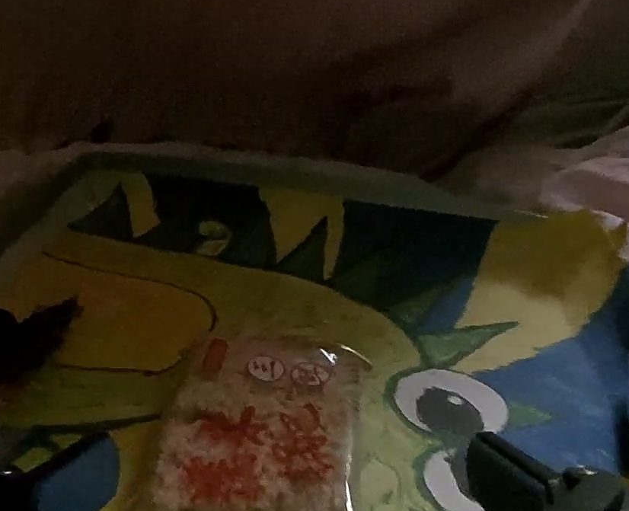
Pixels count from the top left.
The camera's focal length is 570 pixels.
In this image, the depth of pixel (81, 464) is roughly 10.2 centimetres.
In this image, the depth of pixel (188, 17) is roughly 56.2 centimetres.
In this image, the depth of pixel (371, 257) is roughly 34.5 centimetres.
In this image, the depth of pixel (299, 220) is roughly 36.8 centimetres.
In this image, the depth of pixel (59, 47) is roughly 55.3 centimetres.
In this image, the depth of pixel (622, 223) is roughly 36.1 centimetres.
